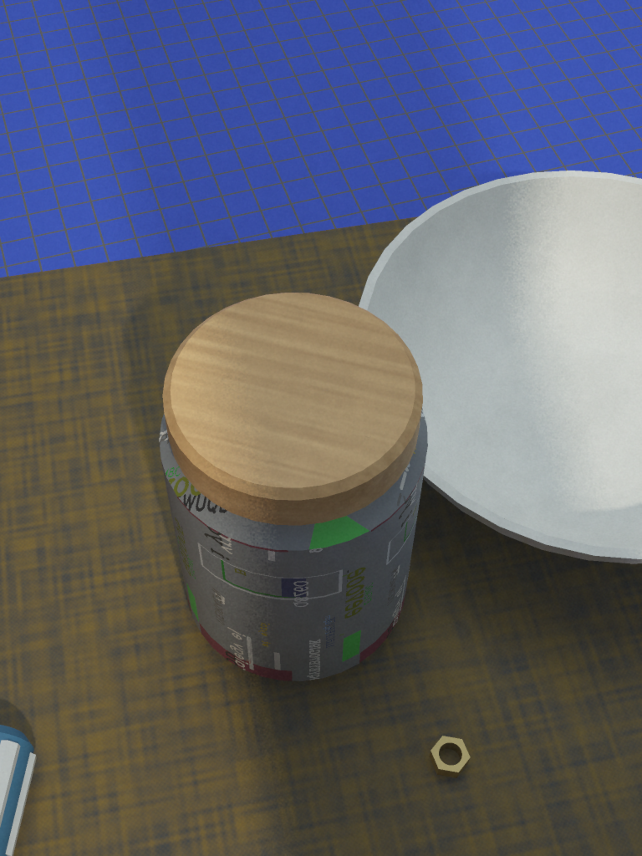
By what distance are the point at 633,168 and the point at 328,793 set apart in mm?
285

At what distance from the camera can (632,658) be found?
0.343 meters

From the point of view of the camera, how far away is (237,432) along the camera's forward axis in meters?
0.263

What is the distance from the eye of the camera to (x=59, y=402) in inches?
15.58

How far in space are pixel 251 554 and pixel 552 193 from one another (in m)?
0.197

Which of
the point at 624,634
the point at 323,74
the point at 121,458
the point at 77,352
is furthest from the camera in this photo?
the point at 323,74

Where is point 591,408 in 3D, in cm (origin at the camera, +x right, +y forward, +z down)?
(9.2, 39.1, -0.7)

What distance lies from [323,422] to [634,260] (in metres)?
0.189

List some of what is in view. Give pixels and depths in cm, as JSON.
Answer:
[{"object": "jar", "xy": [294, 481], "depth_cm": 25.6}]

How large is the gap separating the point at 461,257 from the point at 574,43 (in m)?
0.173

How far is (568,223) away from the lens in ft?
1.336

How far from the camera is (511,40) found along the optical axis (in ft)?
1.693

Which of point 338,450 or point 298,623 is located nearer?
point 338,450

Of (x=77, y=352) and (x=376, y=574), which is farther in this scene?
(x=77, y=352)

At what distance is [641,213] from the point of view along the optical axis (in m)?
0.402

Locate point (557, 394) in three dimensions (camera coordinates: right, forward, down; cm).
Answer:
(8.2, 39.5, -1.2)

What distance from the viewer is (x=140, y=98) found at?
491 mm

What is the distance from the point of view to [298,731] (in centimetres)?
32.9
